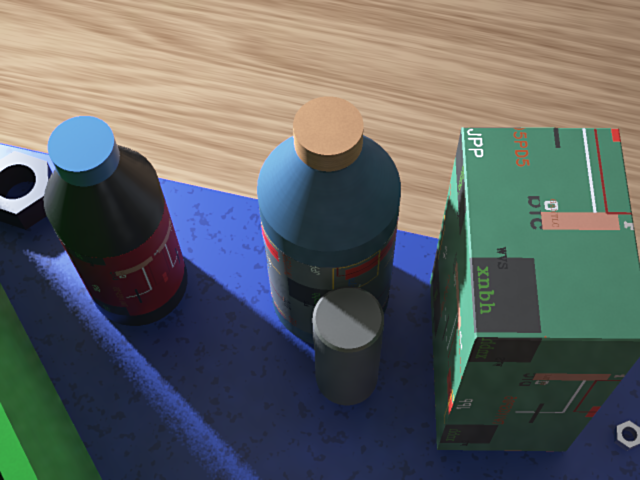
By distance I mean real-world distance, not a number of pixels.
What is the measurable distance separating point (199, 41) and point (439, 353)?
102.3 cm

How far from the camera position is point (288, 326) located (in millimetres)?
542

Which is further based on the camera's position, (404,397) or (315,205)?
(404,397)

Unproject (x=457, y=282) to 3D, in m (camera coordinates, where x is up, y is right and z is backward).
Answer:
(-0.019, 0.061, -0.430)

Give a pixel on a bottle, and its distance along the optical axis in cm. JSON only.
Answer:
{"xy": [327, 212], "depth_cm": 42.9}

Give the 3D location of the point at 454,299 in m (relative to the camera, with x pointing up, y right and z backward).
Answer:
(-0.027, 0.062, -0.441)

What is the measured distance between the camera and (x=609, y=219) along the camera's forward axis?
398 millimetres

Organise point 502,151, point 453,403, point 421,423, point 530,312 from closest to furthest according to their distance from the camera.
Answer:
point 530,312
point 502,151
point 453,403
point 421,423

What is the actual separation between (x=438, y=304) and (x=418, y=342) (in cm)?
4.0

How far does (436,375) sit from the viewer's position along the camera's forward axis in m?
0.520

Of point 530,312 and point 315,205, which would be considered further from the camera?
point 315,205

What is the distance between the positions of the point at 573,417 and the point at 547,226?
0.114 meters

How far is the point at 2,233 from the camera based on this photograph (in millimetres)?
580

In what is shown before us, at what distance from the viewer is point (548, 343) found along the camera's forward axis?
14.84 inches

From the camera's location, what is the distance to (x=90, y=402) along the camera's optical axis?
20.86 inches

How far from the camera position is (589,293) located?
15.04 inches

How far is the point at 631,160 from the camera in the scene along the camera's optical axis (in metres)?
1.326

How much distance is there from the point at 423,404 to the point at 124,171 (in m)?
0.206
